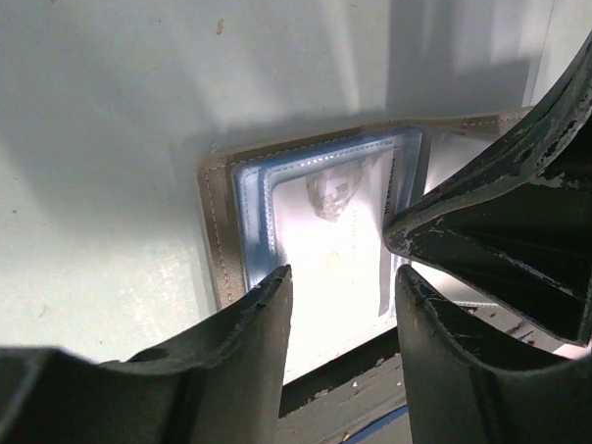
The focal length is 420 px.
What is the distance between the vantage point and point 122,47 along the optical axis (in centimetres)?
10.7

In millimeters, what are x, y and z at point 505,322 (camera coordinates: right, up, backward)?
(143, -69, -274)

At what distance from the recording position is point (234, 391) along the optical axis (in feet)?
0.275

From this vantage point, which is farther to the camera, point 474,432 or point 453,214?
point 453,214

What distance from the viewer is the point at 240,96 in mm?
125

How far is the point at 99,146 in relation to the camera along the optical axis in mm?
116

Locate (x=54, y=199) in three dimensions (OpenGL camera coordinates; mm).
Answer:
(-63, 6, -118)

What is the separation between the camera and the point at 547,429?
0.146 ft

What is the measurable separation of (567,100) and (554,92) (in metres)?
0.028

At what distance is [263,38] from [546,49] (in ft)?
0.417

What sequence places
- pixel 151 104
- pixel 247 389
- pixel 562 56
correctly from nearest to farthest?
pixel 247 389, pixel 151 104, pixel 562 56

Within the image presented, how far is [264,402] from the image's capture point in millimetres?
110

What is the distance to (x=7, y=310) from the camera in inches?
5.05

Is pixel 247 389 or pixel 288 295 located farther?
pixel 288 295

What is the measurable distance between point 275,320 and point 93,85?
7.8 cm

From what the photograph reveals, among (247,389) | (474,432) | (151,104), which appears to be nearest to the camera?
(474,432)

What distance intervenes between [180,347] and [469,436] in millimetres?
53

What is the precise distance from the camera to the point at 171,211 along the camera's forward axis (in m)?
0.134

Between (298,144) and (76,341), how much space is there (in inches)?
3.75

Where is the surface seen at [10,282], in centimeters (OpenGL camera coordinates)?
(-7.8, -1.7, -12.5)

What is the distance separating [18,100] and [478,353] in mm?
114

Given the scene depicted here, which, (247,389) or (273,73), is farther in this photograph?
(273,73)

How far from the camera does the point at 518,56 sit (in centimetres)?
16.3
